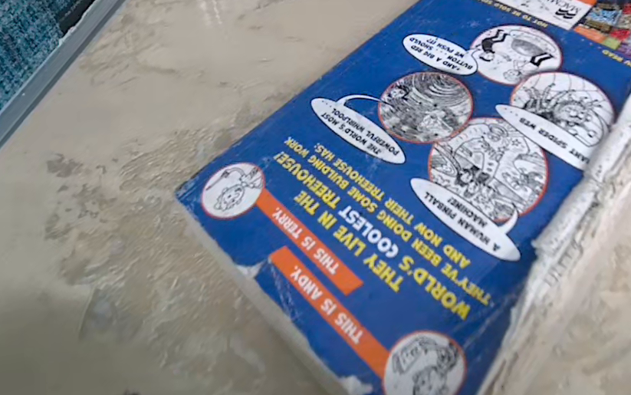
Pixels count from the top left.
How far off is the spot at (110, 113) from whoever took this picture?
[A] 15 centimeters [B] 48 centimeters [C] 27 centimeters
Answer: C
How far back from the lens is the spot at (436, 255)?
[A] 16 centimeters [B] 9 centimeters
Answer: A
whats closer to the camera the spot at (461, 204) or the spot at (544, 33)
[A] the spot at (544, 33) [B] the spot at (461, 204)
Answer: B
How far away does the spot at (366, 74) sit from the point where this was shot?
[A] 44 centimeters [B] 22 centimeters [C] 11 centimeters
Answer: B
In the actual world, the spot at (544, 33) is how far from the spot at (366, 74)?
[A] 8 centimeters [B] 4 centimeters
Answer: A
